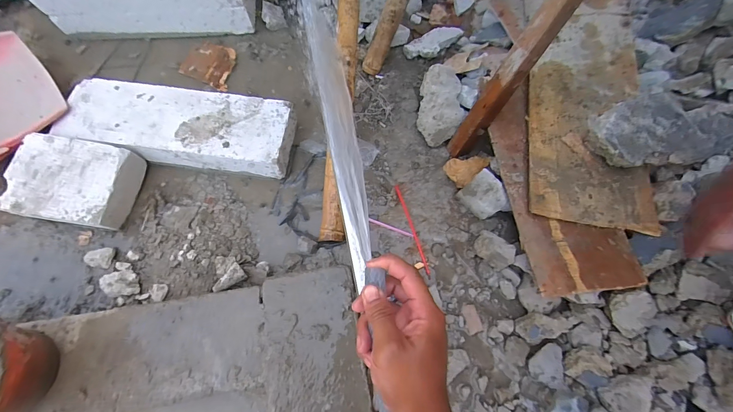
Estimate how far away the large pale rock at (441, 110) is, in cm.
92.1
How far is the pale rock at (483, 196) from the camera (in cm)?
80.3
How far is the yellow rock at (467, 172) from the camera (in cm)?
86.8
